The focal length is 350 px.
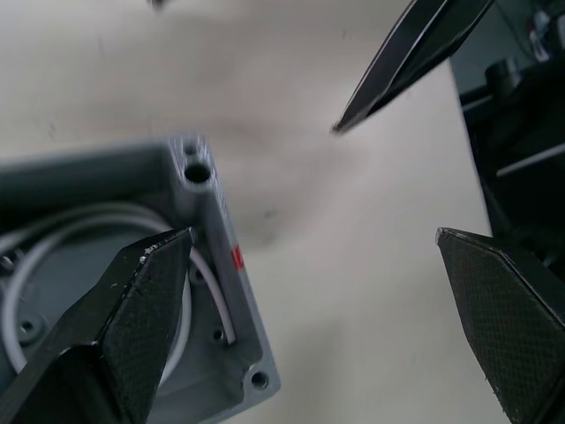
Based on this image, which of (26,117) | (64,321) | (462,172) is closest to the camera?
(64,321)

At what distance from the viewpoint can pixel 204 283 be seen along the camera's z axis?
13.2 centimetres

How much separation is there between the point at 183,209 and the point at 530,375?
0.339ft

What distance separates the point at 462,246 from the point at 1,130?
6.21 inches

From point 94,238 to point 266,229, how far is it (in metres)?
0.064

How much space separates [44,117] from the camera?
132 mm

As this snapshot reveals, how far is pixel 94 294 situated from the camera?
62 mm

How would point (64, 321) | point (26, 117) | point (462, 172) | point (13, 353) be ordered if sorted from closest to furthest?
point (64, 321), point (13, 353), point (26, 117), point (462, 172)

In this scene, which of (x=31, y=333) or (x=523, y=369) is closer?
(x=523, y=369)

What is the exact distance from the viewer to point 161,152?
4.16 inches

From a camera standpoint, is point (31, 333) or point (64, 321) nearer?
point (64, 321)

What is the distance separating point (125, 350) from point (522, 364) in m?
0.072

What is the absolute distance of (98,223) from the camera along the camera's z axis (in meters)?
0.122

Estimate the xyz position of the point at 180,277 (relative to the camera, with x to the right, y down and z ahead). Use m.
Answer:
(-0.027, 0.018, 0.092)

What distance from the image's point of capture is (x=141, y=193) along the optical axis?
13.0cm

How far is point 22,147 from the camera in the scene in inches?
4.98

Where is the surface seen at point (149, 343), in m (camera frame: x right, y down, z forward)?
(-0.027, 0.027, 0.070)

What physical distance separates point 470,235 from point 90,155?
0.106 metres

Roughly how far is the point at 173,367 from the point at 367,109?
0.350 ft

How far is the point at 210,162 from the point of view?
0.346ft

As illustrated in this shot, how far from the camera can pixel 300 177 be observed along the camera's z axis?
15.9cm

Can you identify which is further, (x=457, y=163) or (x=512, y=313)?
(x=457, y=163)

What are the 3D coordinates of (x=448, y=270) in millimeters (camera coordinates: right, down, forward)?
(46, 17, 96)
